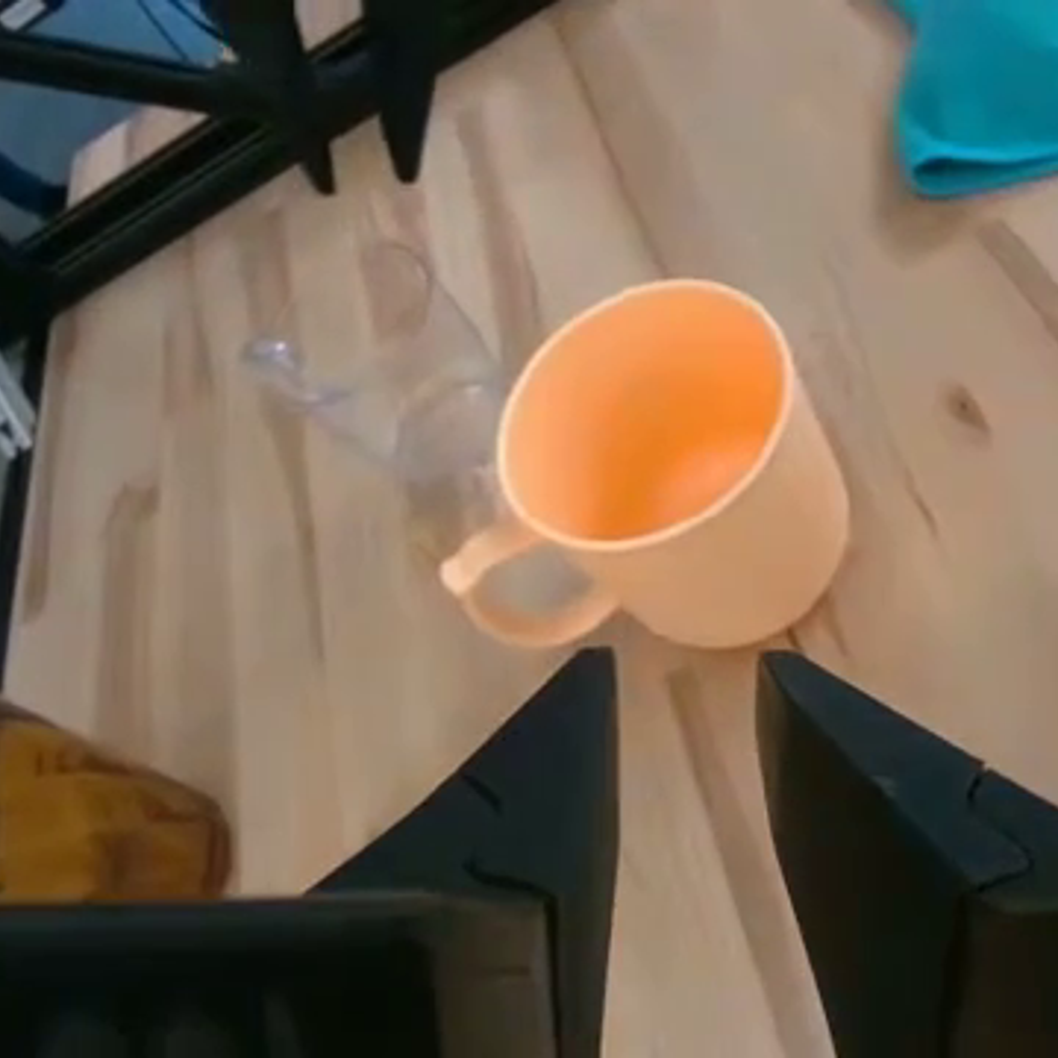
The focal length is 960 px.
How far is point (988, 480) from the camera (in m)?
0.30
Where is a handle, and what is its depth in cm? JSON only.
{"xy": [527, 630], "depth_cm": 33.7}
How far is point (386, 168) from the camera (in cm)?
53.4
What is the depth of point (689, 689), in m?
0.31
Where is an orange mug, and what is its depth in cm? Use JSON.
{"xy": [671, 480], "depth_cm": 32.0}
